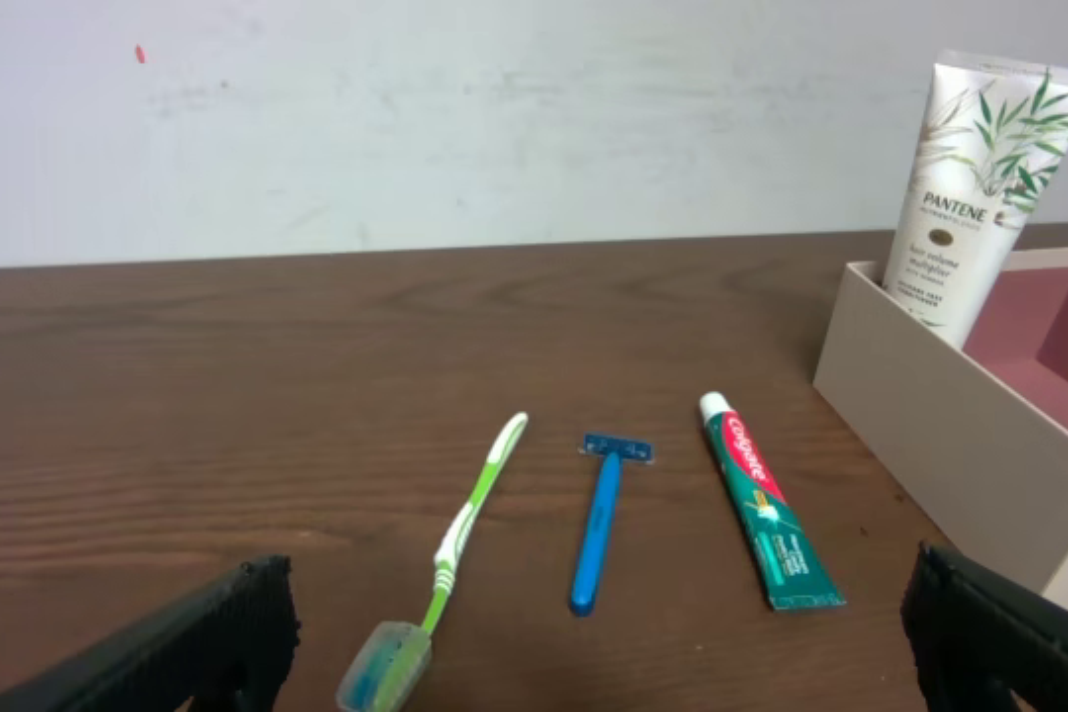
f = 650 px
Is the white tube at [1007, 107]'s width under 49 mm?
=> no
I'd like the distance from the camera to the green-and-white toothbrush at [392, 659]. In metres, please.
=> 0.247 m
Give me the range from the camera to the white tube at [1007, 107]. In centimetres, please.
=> 29.3 cm
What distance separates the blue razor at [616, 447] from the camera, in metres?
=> 0.365 m
